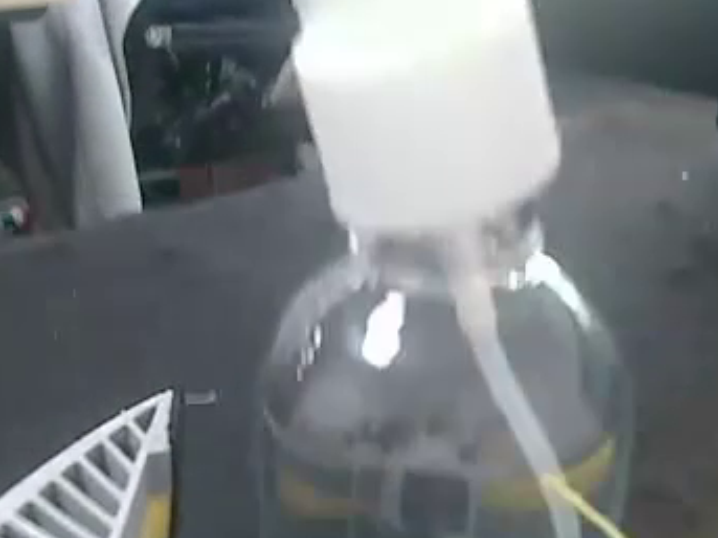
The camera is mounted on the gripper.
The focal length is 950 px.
I'd like the distance from the camera to pixel (212, 32).
The camera is 173.4 centimeters from pixel (212, 32).
camera-to-pixel (93, 68) minus camera-to-pixel (135, 331)?
Pixel (93, 68) is farther by 128.5 centimeters.
how far away is pixel (440, 38) from the camera in this shot
Around 7.9 centimeters.
depth of pixel (469, 304)
8.9 centimeters, roughly.
What's the distance from my viewpoint to pixel (379, 218)?
That's 8.6 centimeters.
From the camera, how far is pixel (469, 331)?
Maybe 9.0 centimeters.
what's the real distance pixel (440, 38) to pixel (135, 331)
Just about 26.4 centimeters.
Give me the direct distance from pixel (379, 218) to pixel (212, 32).
Around 172.5 centimeters.
